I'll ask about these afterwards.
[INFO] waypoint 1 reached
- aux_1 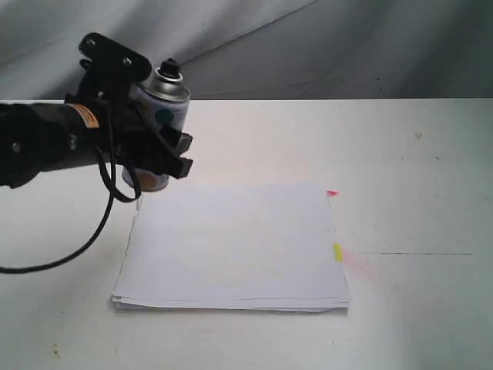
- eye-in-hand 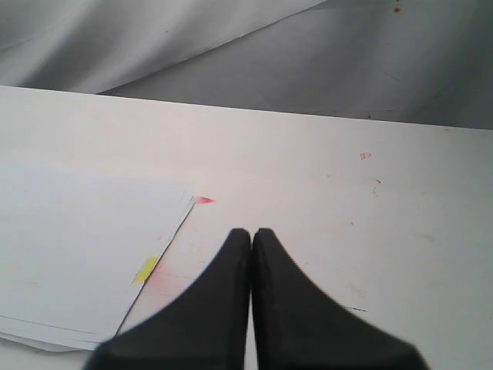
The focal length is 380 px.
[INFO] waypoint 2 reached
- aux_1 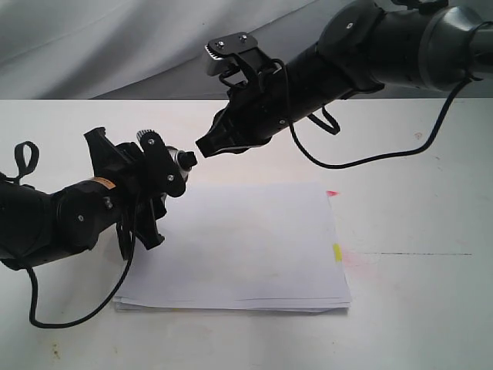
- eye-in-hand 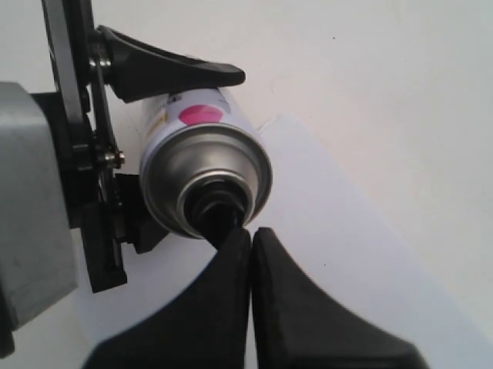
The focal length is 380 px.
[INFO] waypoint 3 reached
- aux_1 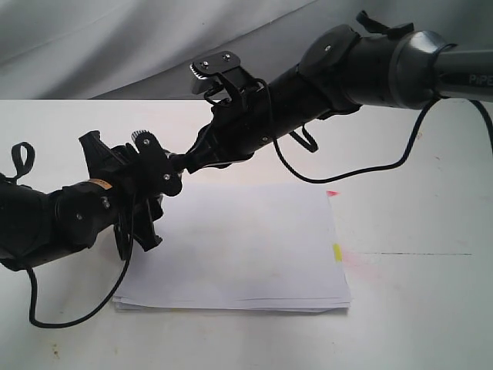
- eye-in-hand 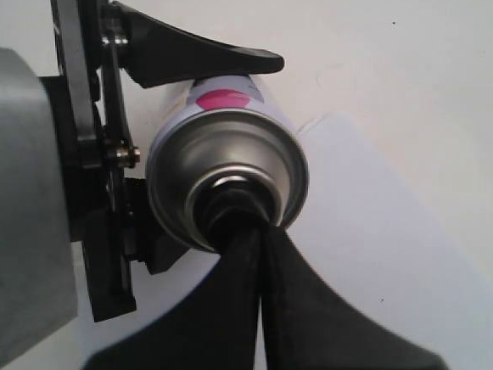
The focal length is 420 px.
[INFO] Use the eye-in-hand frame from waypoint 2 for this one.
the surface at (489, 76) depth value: 29.4 centimetres
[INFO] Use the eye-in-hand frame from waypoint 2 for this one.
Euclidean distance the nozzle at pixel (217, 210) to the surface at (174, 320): 7.7 centimetres
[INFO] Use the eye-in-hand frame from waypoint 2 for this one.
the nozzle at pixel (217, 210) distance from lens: 14.2 centimetres
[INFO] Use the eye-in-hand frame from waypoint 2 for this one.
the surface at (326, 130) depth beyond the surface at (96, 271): 10.1 centimetres
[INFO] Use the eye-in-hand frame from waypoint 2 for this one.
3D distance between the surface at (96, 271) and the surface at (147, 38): 27.1 centimetres
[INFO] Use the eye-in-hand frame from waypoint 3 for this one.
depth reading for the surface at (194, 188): 14.5 centimetres
